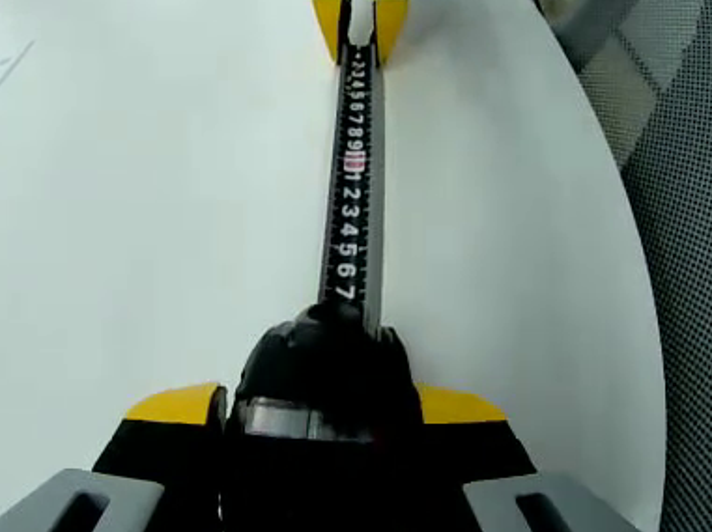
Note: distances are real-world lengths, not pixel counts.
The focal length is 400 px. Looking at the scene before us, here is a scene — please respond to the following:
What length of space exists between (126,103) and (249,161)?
0.129 metres

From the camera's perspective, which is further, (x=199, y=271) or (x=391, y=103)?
(x=391, y=103)

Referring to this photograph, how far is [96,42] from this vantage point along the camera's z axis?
0.950ft

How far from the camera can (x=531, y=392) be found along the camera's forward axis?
16.3cm

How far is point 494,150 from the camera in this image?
0.218 m

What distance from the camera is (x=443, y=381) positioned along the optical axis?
0.166m

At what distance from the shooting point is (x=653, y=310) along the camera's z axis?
6.87 inches

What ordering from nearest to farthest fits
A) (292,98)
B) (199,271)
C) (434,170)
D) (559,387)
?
(559,387) → (199,271) → (434,170) → (292,98)

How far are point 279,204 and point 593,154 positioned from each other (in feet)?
0.659

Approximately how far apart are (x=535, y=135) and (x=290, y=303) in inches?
7.09

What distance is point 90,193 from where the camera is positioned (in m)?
0.209

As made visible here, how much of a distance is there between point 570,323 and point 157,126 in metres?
0.277

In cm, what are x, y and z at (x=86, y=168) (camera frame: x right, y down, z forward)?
(-18.3, -6.0, 21.8)

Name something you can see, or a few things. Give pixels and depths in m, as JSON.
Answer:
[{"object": "blade", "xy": [352, 172], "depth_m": 0.205}, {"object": "tape measure case", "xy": [316, 473], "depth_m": 0.080}]

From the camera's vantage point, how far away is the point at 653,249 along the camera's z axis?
20.9 centimetres

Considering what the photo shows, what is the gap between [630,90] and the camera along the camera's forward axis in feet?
0.736

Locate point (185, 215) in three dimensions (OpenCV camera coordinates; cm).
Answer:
(-9.3, -2.6, 20.2)

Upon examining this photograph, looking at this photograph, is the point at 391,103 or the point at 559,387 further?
the point at 391,103
